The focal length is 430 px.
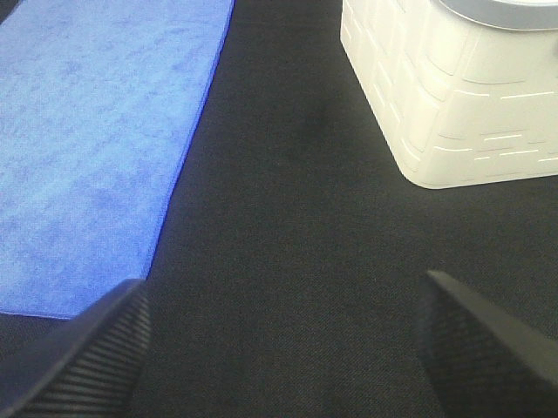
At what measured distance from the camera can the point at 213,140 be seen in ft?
1.572

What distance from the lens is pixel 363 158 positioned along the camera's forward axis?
0.463 meters

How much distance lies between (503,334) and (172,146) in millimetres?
428

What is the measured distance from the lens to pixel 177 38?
59.5 cm

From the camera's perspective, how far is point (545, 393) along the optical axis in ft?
0.220

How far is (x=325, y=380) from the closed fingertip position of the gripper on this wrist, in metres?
0.237

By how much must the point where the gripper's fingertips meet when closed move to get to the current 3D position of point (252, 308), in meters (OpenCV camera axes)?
(-0.022, 0.064, 0.241)

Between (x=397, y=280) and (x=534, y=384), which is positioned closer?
(x=534, y=384)

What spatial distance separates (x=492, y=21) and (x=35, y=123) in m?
0.464

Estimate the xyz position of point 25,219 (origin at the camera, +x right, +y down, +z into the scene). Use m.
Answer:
(-0.239, 0.024, 0.416)

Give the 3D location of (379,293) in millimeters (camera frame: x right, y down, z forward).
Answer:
(85, 85, 370)

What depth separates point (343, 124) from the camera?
0.496 metres

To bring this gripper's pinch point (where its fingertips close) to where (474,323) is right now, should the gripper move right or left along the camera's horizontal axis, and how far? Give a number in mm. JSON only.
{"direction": "right", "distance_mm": 40}

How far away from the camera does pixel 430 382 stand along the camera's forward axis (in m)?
0.327

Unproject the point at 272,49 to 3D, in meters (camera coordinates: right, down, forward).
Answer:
(-0.009, -0.193, 0.582)

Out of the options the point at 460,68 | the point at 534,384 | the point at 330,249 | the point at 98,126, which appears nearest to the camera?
the point at 534,384

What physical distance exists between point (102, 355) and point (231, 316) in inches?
10.80

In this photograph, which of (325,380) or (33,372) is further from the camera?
(325,380)

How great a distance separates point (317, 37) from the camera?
1.963 feet

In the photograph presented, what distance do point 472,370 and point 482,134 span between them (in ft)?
1.040

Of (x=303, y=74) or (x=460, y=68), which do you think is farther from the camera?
(x=303, y=74)

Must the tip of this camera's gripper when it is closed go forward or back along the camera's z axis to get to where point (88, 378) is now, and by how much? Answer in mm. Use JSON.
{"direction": "back", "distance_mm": 35}

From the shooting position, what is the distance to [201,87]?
534 mm

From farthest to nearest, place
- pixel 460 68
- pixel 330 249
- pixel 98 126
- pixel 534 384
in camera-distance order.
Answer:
pixel 98 126, pixel 330 249, pixel 460 68, pixel 534 384

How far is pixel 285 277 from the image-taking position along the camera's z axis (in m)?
0.379

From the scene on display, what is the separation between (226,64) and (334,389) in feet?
1.336

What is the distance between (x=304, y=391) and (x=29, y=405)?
11.33 inches
